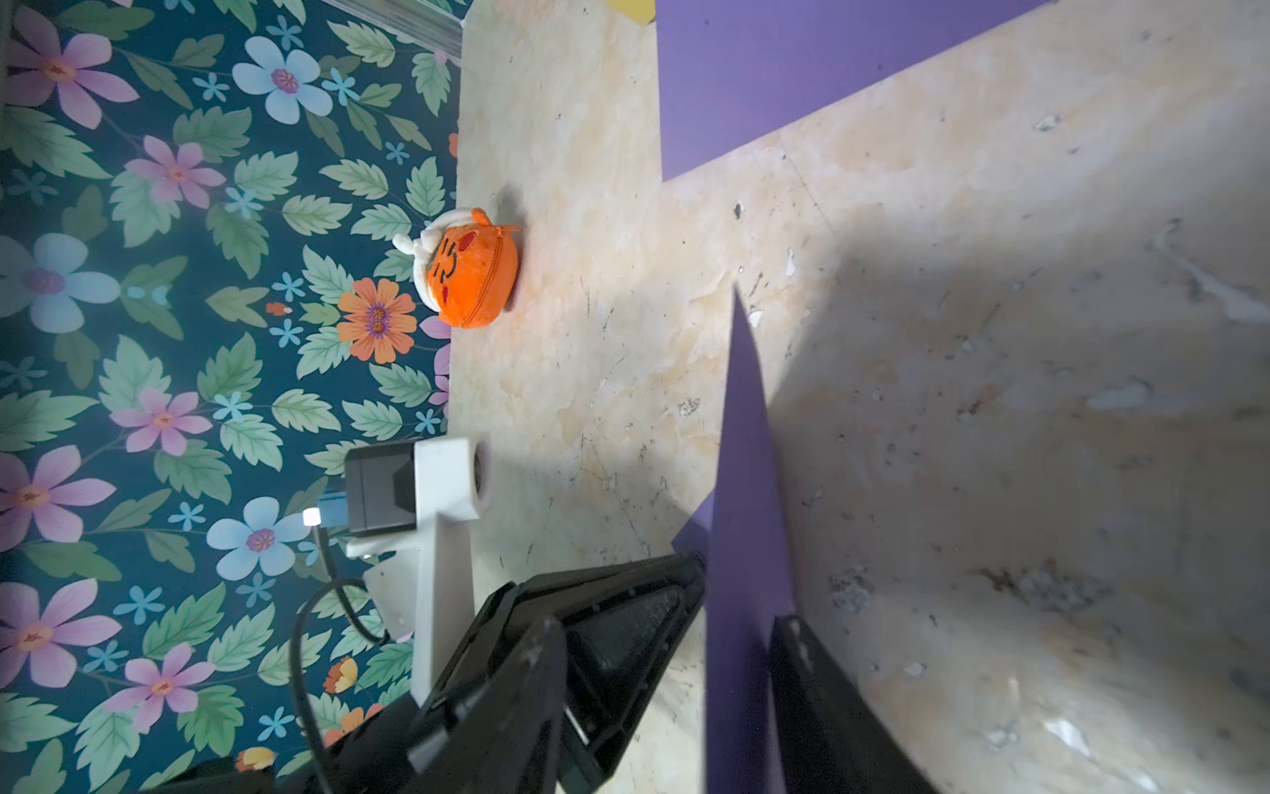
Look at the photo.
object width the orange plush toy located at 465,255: 3.8 inches
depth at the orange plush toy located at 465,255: 13.9 inches
